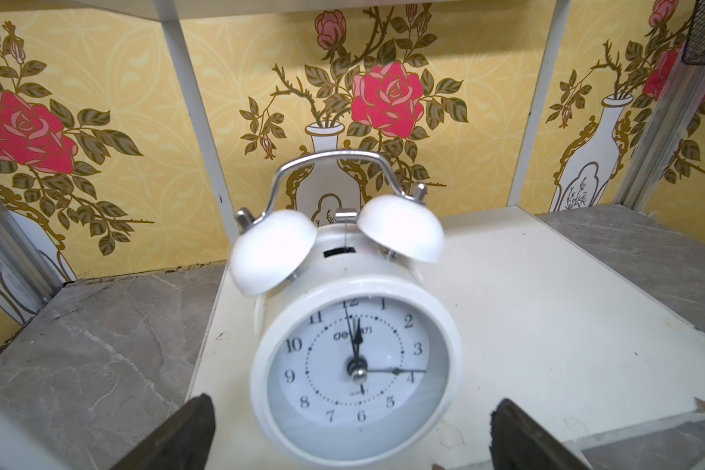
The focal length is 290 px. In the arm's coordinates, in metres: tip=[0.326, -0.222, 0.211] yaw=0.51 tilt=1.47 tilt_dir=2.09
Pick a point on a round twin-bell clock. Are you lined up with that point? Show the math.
Round twin-bell clock: at (355, 370)
Spot straight below the gripper: (348, 455)
Gap right in the image ≈ 0.004 m
Gap up in the image ≈ 0.011 m
Image right, in the arm's axes = (cos(yaw), sin(yaw)) = (cos(0.51), sin(0.51)) = (0.873, 0.488)
Image up, in the arm's axes = (-sin(yaw), cos(yaw)) = (-0.488, 0.873)
Move = gap right × image right + gap up × image up = 0.004 × (0.873, 0.488) + 0.011 × (-0.488, 0.873) = (-0.002, 0.012) m
Goal = tip + move = (0.326, -0.222) + (-0.002, 0.012) = (0.324, -0.210) m
Length of the move = √((-0.002)² + 0.012²) = 0.012 m
Lined up (within 0.02 m)? 0.012 < 0.02, so yes
